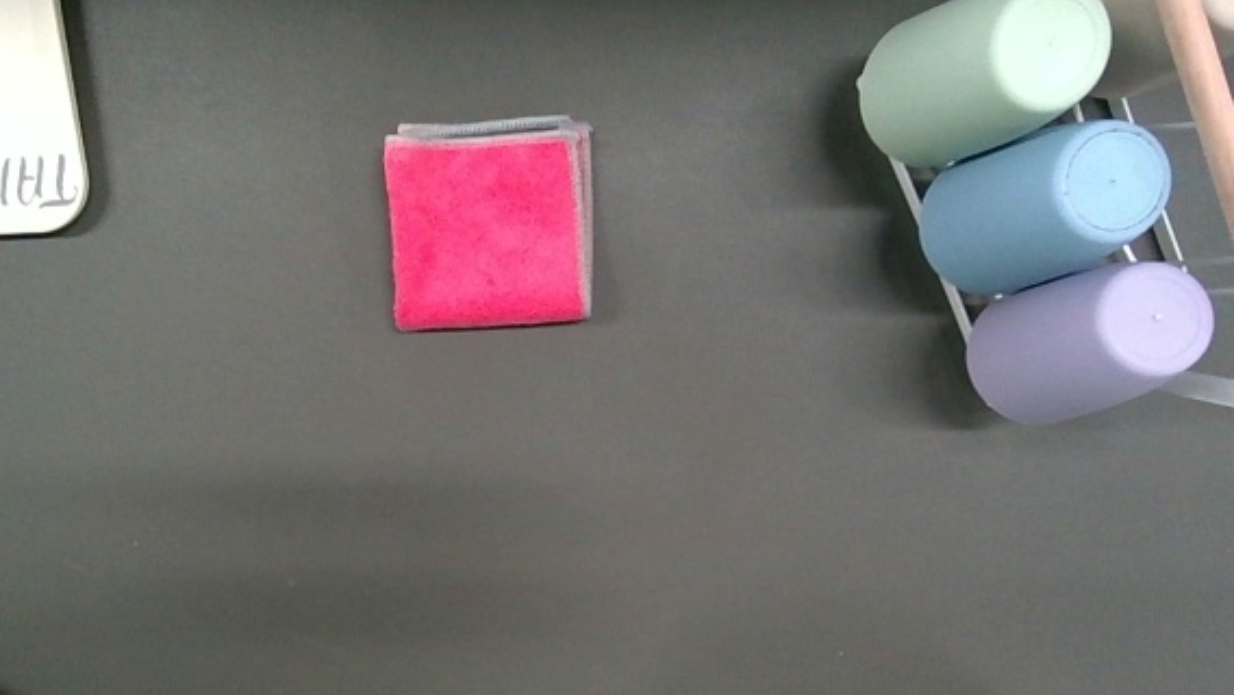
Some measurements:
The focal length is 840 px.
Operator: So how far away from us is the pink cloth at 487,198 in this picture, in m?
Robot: 0.498 meters
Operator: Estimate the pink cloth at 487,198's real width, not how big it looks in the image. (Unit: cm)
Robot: 11.8 centimeters
